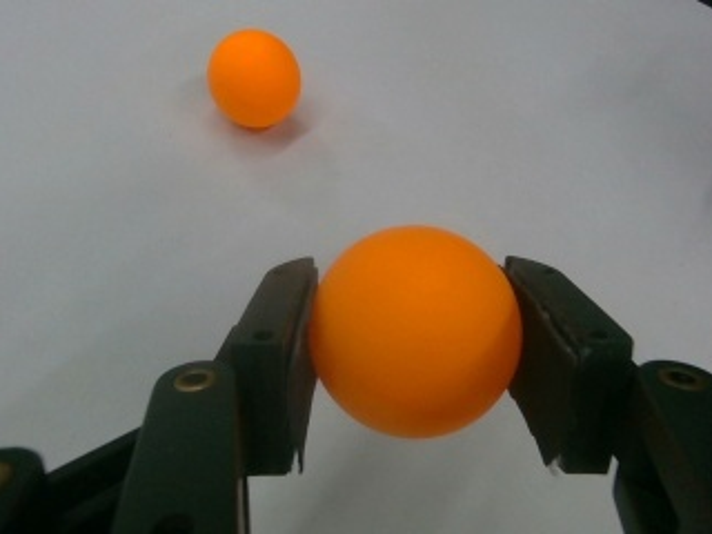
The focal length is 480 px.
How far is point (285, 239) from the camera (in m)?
0.20
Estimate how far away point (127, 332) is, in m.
0.17
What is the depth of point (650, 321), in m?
0.21
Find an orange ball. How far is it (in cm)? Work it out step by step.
Pixel: (252, 72)
Edges: (208, 78), (299, 78)
Span in pixels = 299 - 208 = 91 px
Real span ~ 3.7 cm
Depth = focal length * real span / span in pixels = 480 * 3.7 / 91 = 19.5 cm
